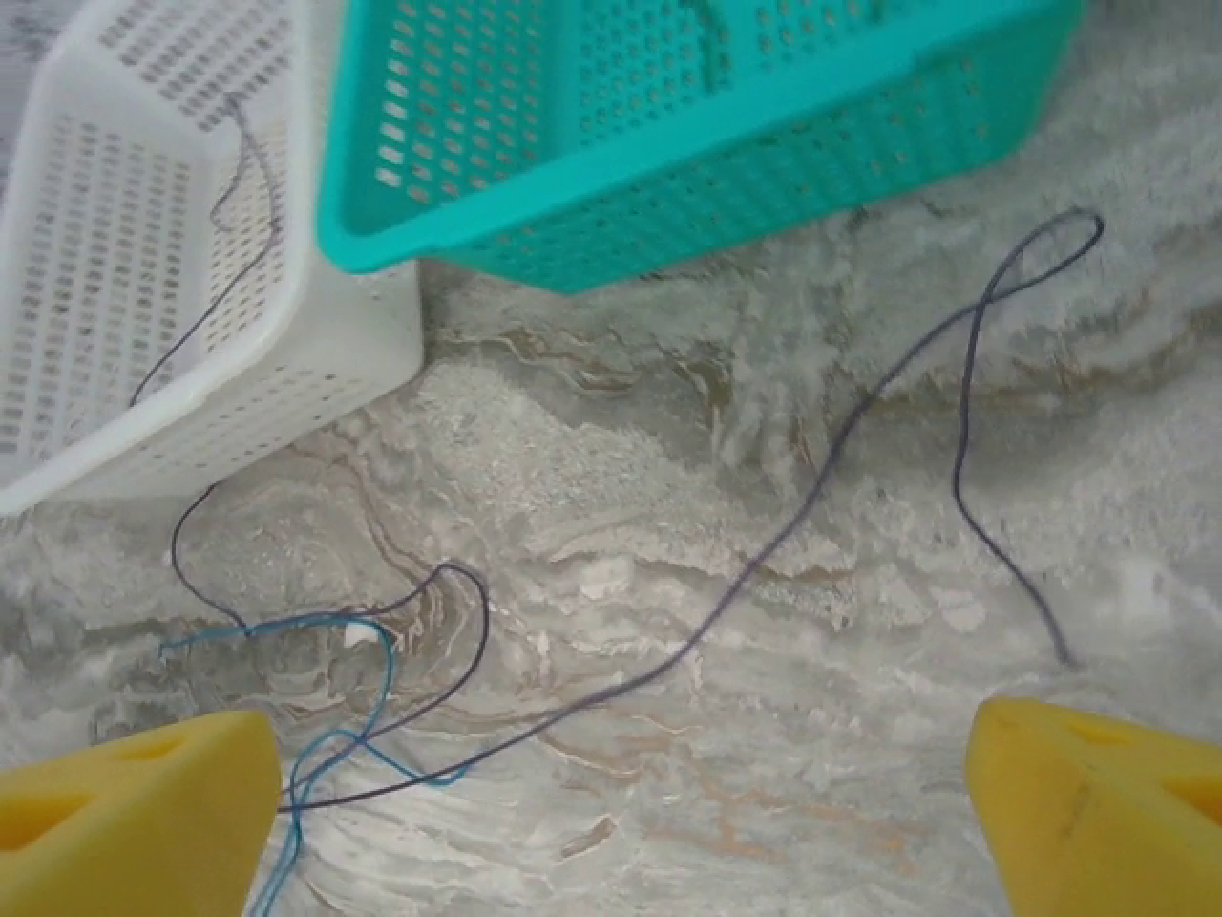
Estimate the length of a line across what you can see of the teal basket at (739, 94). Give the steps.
True size: about 23.6 cm
Opposite edges: (327, 146), (1014, 146)
Apparent size = 1014 - 327 = 687 px
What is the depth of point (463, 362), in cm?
35.8
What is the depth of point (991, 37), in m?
0.158
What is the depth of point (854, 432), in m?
0.252
